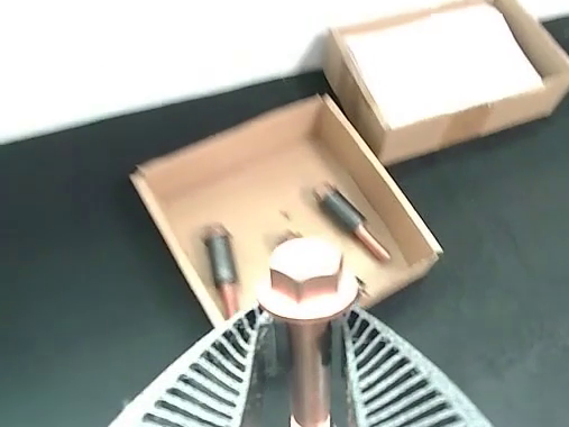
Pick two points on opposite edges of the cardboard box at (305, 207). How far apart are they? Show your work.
Real size ≈ 17.6 cm
Opposite edges: (184, 274), (381, 166)
Apparent size = √((381 − 184)² + (274 − 166)²) = 225 px
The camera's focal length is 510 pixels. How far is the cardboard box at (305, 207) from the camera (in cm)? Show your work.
Depth = focal length × real size ÷ apparent size = 510 × 17.6 ÷ 225 = 39.9 cm
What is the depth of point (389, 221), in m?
0.430
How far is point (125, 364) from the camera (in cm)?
35.3
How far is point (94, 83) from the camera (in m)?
0.423
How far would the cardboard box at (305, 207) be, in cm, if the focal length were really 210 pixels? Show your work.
Depth = focal length × real size ÷ apparent size = 210 × 17.6 ÷ 225 = 16.4 cm
